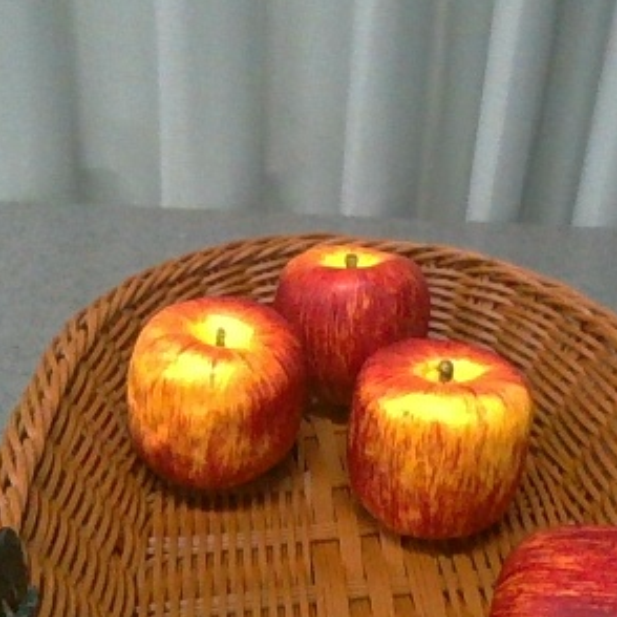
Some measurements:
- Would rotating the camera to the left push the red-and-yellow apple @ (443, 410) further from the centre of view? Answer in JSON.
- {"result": "yes"}
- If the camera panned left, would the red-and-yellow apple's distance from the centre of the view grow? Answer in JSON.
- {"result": "yes"}
